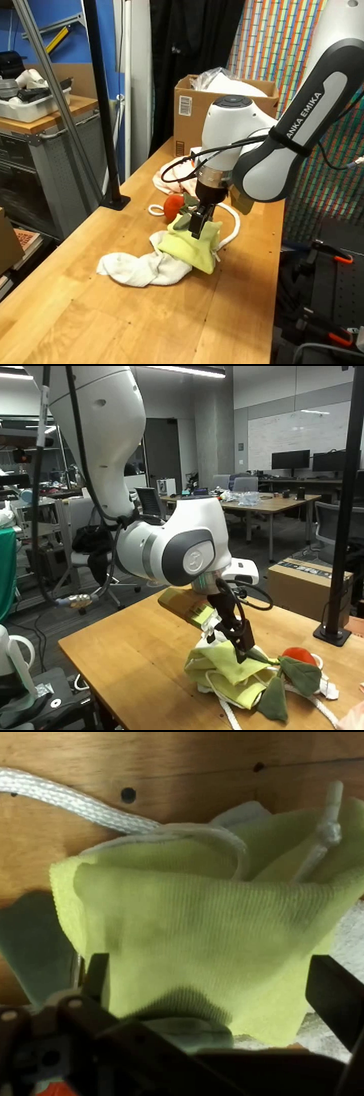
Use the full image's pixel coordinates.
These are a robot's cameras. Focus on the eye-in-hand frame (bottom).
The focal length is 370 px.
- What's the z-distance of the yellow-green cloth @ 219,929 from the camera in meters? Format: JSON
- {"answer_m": 0.165}
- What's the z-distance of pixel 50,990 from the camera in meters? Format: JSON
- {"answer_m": 0.234}
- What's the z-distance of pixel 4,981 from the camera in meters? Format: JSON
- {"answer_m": 0.282}
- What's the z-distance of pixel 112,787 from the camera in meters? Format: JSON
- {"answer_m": 0.224}
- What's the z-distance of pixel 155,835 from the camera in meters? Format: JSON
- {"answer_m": 0.228}
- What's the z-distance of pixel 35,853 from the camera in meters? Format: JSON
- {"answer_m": 0.240}
